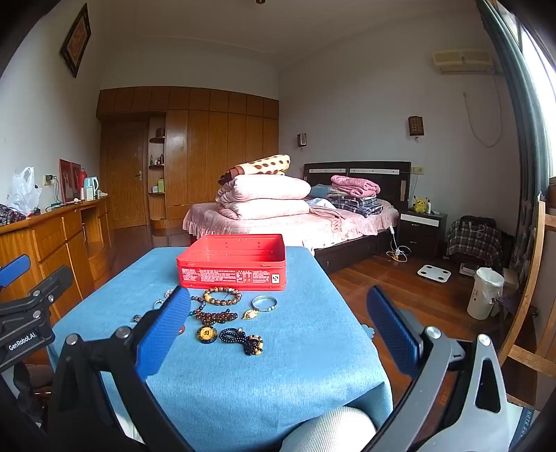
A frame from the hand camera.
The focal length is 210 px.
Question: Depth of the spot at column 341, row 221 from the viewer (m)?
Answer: 1.67 m

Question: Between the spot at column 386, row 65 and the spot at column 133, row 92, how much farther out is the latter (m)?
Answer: 0.43 m

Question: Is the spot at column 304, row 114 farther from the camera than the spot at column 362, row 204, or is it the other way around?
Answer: the spot at column 304, row 114

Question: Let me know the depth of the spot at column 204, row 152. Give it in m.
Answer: 3.48 m

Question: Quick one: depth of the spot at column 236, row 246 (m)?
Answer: 0.66 m

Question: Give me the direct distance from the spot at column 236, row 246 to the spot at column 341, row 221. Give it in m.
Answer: 1.19 m

